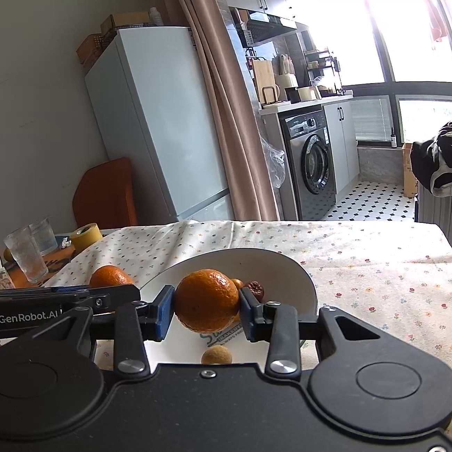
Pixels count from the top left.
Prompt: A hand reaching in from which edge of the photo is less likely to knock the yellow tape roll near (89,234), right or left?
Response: right

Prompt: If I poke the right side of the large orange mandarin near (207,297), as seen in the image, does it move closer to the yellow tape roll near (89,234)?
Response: yes

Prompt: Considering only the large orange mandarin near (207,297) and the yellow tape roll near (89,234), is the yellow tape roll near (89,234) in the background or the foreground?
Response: the background

